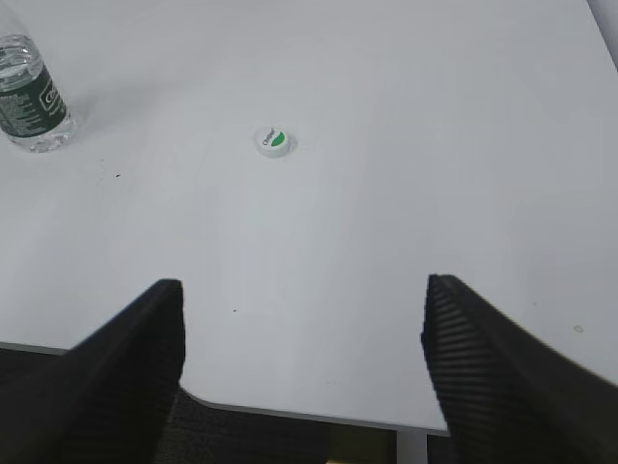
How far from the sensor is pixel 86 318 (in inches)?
13.99

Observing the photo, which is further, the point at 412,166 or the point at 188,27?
the point at 188,27

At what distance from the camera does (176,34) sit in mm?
561

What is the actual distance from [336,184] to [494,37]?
0.305 meters

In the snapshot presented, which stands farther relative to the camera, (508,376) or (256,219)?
(256,219)

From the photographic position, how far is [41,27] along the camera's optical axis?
1.833 feet

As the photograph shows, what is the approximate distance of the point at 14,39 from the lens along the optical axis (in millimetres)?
379

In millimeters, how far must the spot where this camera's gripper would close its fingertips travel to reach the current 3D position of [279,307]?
249

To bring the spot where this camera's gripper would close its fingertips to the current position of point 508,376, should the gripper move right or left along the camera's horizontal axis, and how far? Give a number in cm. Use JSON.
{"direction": "right", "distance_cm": 3.3}

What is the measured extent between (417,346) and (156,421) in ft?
0.913

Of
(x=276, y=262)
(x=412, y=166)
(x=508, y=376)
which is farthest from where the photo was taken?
(x=412, y=166)

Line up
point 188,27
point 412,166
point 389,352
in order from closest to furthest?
1. point 389,352
2. point 412,166
3. point 188,27

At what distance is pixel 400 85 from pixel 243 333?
1.052 feet

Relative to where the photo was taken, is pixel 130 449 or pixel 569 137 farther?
pixel 569 137

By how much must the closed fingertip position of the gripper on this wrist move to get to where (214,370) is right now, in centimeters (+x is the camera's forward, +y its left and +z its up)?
(21.4, 6.7, -8.5)

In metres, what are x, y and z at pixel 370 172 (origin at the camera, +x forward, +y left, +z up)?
(0.447, -0.056, 0.040)

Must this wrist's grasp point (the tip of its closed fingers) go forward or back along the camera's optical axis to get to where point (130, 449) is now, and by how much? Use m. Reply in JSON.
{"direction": "back", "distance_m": 0.033}

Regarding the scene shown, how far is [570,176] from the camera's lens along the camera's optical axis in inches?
17.78

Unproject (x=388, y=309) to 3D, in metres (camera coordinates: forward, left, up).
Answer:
(0.367, -0.060, -0.074)

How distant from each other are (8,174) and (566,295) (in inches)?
19.25

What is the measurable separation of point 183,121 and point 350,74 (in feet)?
0.619

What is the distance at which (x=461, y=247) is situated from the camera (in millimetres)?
401

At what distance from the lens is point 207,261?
1.267 feet

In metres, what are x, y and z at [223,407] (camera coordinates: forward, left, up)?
(0.328, 0.060, -0.133)

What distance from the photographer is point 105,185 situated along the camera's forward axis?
0.428 metres

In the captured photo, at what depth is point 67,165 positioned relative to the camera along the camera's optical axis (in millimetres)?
439

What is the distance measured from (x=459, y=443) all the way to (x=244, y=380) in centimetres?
25.3
